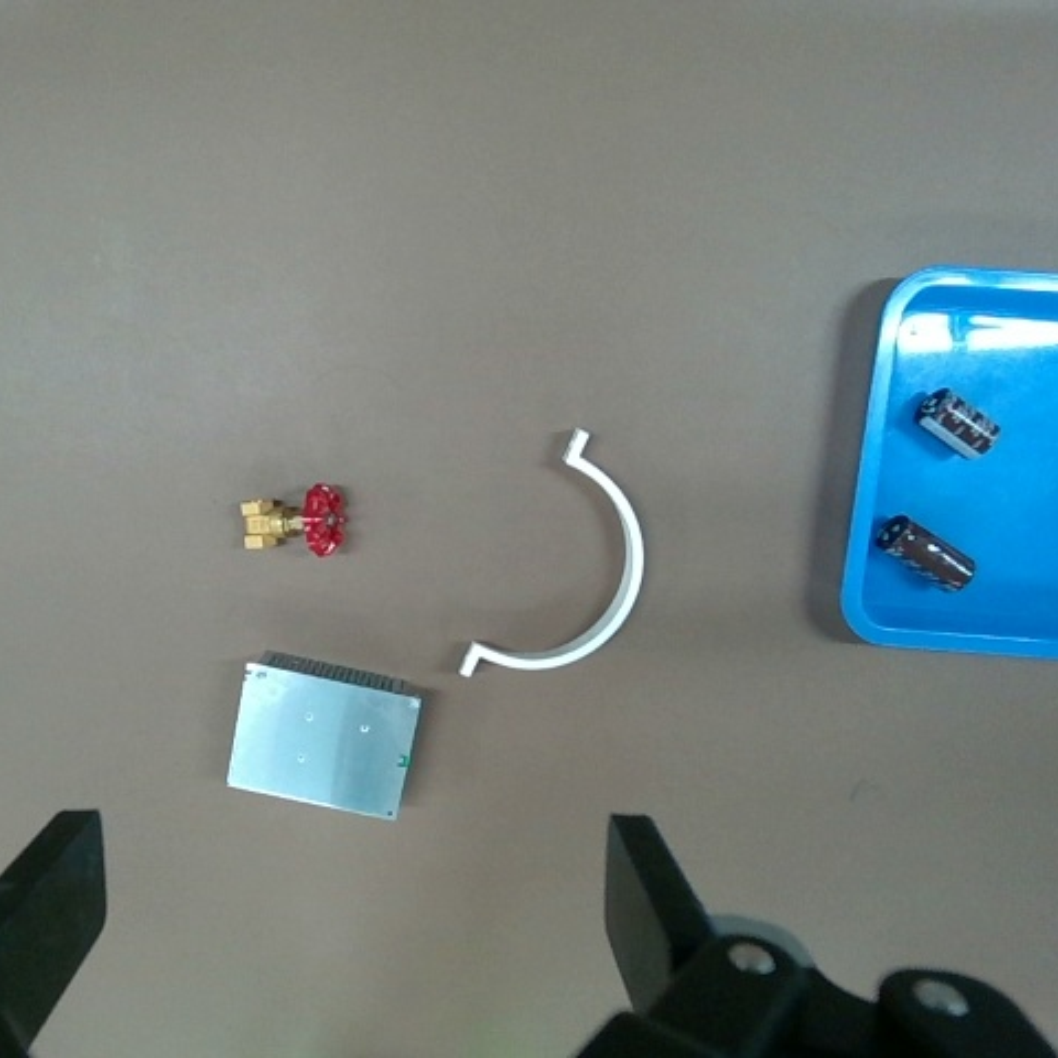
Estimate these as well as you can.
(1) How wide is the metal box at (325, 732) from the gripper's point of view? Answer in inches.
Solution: Approximately 5.1 in.
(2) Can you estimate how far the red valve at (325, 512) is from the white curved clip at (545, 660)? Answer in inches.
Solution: ~7.6 in
